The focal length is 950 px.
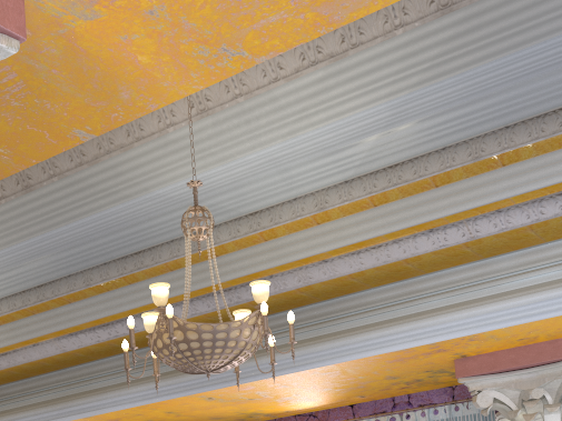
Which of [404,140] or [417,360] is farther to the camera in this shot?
[417,360]

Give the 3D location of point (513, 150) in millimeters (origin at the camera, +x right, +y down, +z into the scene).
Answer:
(1393, -321, 6265)

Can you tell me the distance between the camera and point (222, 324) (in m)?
5.34

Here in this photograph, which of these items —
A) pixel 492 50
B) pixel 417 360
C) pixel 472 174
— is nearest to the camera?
pixel 492 50

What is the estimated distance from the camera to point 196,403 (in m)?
8.46

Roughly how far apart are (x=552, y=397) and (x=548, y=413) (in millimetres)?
129

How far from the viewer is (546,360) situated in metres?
7.22

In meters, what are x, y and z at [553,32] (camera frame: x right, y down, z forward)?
(1.45, -0.89, 5.81)

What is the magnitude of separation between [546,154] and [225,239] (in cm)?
228

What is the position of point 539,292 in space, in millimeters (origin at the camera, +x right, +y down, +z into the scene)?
(1711, 544, 6604)

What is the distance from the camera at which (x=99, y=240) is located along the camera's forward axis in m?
7.78

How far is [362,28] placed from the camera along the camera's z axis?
6.22 meters

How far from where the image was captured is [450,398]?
8680 millimetres

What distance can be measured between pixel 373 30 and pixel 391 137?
0.70 meters

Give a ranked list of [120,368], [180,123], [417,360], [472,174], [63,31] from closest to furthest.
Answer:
[63,31], [472,174], [180,123], [417,360], [120,368]

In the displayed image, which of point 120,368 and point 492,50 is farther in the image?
point 120,368

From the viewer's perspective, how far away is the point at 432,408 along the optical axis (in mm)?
8627

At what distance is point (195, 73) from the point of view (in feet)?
10.6

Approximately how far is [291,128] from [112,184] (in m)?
1.49

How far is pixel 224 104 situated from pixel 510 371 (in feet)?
9.64

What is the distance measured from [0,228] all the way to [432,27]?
3723 millimetres

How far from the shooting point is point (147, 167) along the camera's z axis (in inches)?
280
